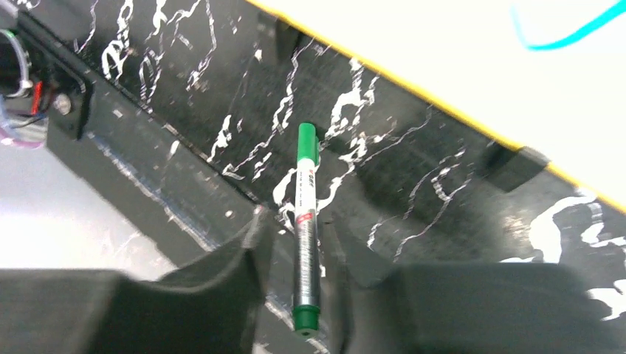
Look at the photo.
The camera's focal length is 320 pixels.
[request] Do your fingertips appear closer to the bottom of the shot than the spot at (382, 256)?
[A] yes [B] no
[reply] B
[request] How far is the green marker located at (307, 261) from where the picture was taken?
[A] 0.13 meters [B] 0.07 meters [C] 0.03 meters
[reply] A
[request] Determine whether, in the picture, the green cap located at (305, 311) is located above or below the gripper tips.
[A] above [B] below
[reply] B
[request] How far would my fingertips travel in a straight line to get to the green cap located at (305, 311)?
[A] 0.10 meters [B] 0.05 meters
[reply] B
